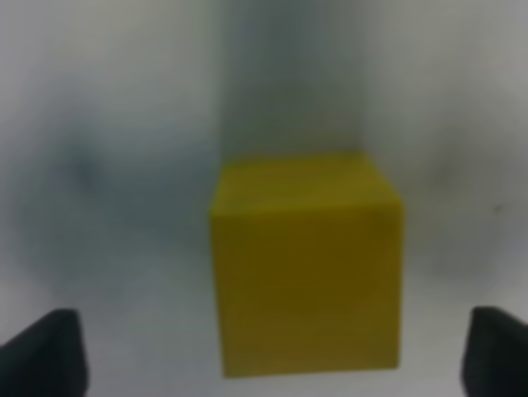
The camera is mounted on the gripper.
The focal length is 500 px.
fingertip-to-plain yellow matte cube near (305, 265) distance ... 0.024 metres
